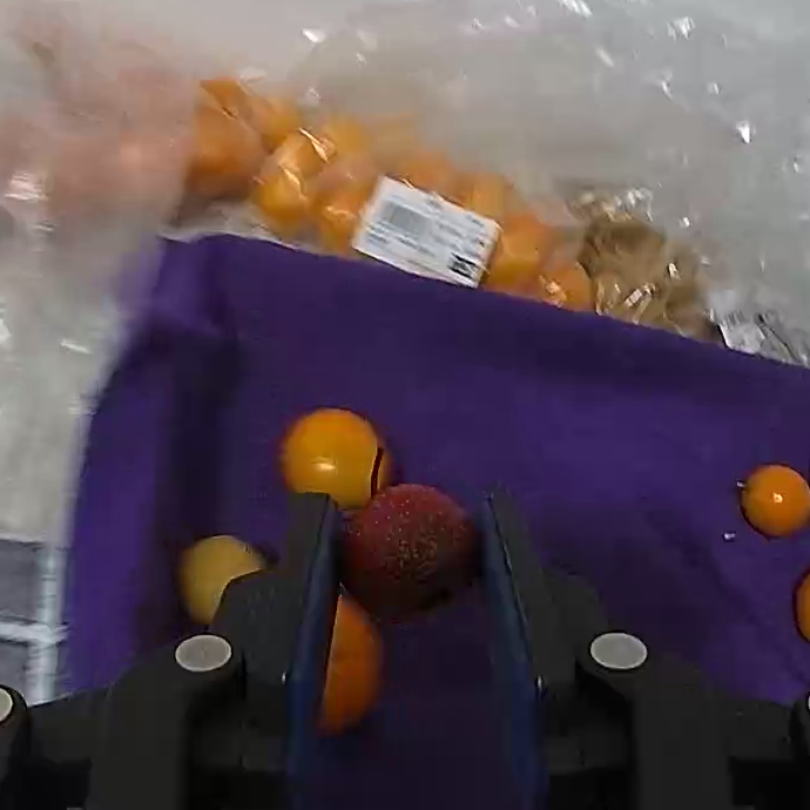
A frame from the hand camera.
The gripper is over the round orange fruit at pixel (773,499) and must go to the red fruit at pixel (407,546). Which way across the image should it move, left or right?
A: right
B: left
B
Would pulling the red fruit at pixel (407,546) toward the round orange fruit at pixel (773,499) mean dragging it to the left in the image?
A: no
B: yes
A
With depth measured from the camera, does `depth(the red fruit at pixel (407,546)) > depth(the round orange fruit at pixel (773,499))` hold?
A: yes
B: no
B
